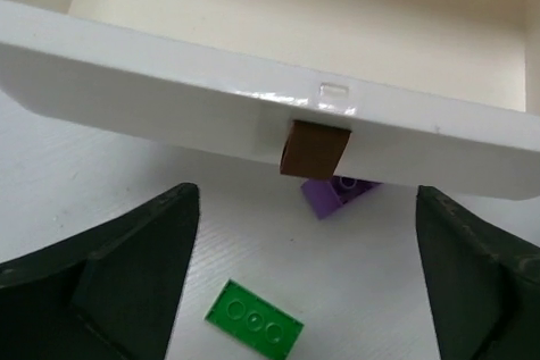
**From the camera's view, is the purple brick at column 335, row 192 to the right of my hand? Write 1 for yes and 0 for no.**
1

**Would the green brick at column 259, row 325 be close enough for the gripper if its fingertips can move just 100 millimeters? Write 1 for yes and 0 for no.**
0

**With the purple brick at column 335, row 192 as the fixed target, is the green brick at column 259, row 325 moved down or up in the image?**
up

